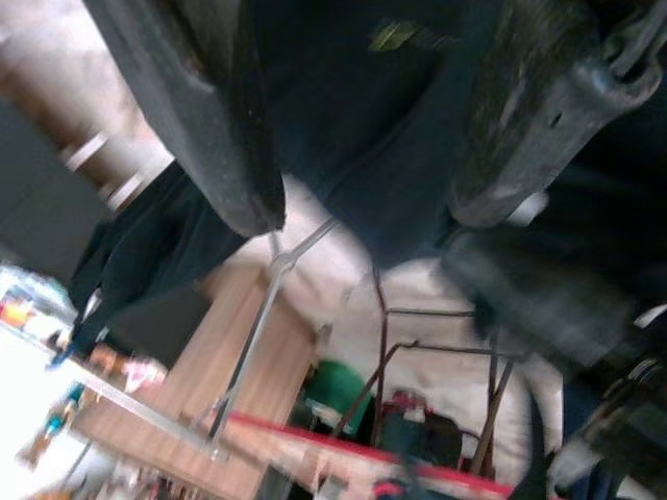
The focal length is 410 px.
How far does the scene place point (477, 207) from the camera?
0.086 metres

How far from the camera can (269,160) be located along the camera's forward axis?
7.7 cm

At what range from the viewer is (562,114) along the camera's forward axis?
0.199 ft

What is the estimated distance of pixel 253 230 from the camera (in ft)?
0.296

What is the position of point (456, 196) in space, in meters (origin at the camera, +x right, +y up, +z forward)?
(0.028, 0.014, 0.093)

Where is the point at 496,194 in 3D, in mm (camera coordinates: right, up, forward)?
(31, 12, 77)

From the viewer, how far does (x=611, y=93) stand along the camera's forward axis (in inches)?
2.29

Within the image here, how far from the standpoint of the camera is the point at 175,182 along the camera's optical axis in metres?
0.720

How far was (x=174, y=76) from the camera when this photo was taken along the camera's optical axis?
0.070 meters

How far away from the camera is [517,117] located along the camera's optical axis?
0.065 meters

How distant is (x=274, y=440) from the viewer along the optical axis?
3.337 ft

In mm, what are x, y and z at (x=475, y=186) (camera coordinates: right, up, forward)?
(28, 15, 82)
